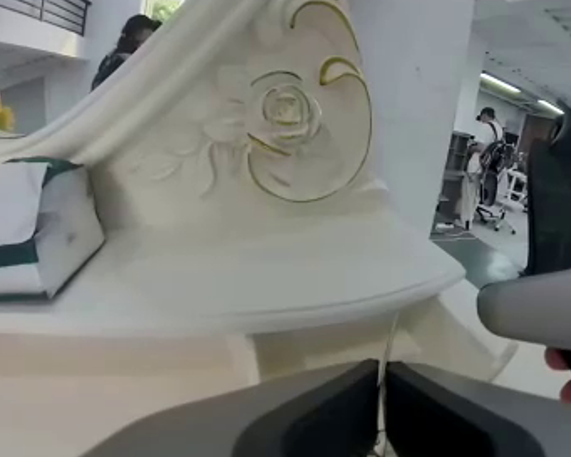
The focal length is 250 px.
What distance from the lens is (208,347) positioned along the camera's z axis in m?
0.223

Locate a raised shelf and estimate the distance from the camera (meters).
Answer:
(221, 275), 0.171 meters

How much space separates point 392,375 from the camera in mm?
84

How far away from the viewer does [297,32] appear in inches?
7.25

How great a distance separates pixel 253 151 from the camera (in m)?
0.219

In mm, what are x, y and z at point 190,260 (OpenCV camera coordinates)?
(-69, 22, 189)

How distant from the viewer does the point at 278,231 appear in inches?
9.09

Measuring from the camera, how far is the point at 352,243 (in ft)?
0.676

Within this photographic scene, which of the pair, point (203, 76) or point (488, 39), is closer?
point (203, 76)

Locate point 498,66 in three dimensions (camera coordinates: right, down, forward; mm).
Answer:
(3209, -2834, 2754)

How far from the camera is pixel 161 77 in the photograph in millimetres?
180

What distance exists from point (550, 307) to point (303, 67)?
0.232 metres

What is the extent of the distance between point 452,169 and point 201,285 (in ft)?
10.749

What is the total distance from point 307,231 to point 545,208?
761 millimetres

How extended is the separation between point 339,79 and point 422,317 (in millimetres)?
217

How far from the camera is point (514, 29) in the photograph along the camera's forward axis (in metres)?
1.756

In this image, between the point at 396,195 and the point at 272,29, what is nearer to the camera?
the point at 272,29

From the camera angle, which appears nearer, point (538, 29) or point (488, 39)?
point (538, 29)
